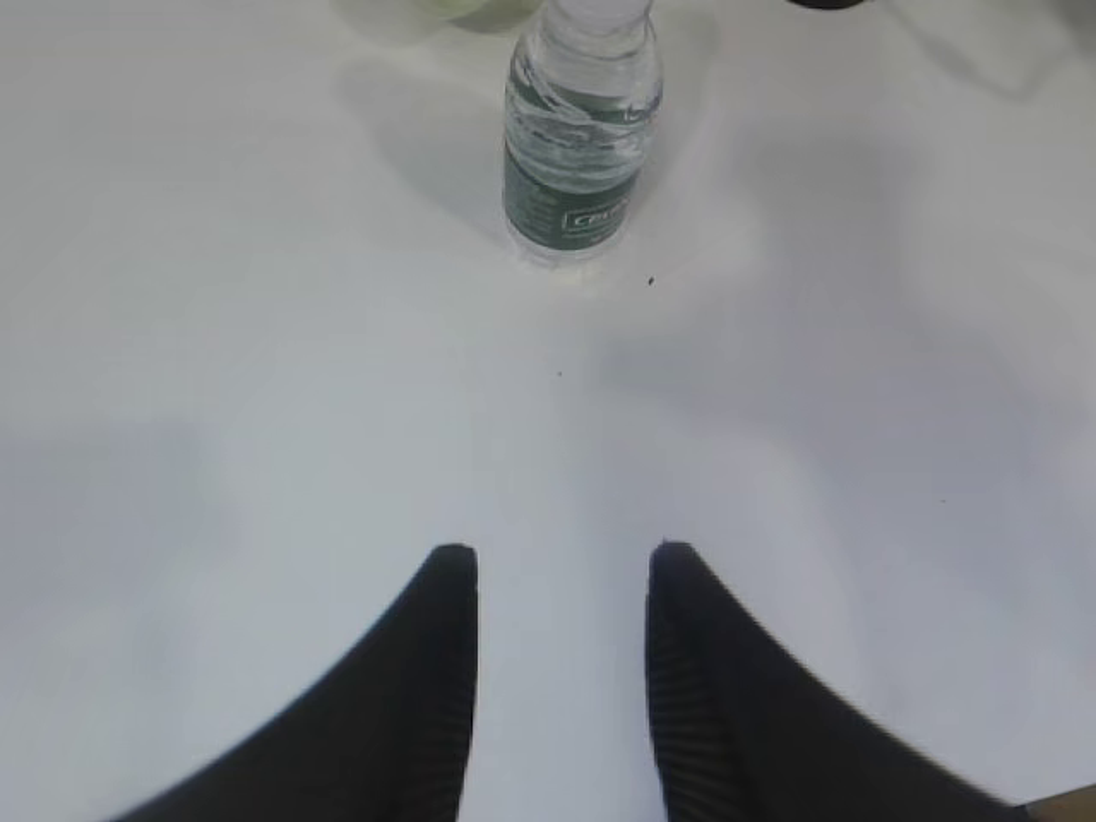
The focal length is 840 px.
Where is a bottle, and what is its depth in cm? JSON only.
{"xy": [583, 139], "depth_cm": 31.1}
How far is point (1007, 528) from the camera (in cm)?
39.1
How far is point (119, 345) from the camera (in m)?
0.391
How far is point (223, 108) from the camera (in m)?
0.428
